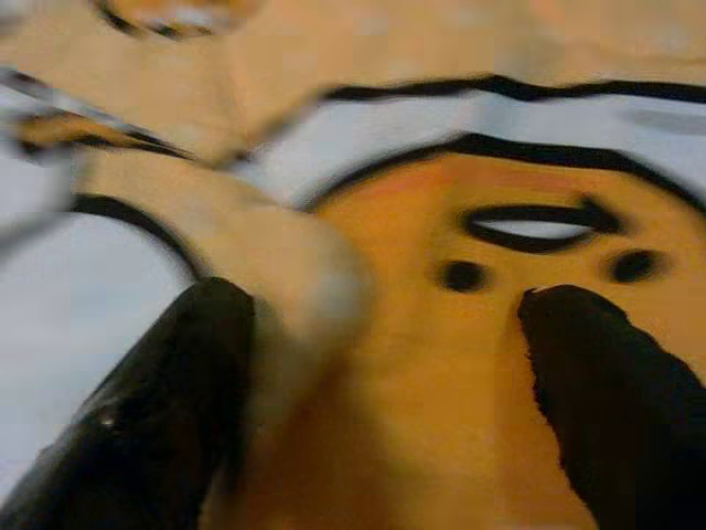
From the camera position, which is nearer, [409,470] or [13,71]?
[409,470]

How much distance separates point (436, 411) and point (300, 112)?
104 millimetres

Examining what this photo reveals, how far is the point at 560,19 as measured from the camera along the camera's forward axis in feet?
0.494

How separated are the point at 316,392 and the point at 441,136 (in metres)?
0.082

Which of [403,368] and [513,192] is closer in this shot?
[403,368]

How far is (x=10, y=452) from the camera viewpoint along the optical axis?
0.092 metres

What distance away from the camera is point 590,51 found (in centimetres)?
14.3

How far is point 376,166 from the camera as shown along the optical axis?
13.0cm

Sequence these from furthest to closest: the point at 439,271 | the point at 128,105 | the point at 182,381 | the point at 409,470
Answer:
1. the point at 128,105
2. the point at 439,271
3. the point at 409,470
4. the point at 182,381

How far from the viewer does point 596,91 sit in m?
0.135

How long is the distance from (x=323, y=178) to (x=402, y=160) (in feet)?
0.077

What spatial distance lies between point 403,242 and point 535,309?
0.119 ft

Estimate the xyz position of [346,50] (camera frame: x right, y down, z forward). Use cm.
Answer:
(-0.2, -7.5, 15.9)

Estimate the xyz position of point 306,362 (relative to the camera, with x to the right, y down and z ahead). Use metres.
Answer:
(-0.010, 0.022, 0.097)

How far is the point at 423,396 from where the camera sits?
9.9cm

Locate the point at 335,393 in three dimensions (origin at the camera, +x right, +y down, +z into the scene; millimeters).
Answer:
(-4, 30, 99)

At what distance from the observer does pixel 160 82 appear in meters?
0.177

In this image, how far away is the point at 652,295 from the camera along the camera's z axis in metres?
0.106

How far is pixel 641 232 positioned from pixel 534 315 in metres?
0.040

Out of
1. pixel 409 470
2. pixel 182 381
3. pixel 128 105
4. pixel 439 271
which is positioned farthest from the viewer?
pixel 128 105

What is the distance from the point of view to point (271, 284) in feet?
0.348

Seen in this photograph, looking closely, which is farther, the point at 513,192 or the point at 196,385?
the point at 513,192
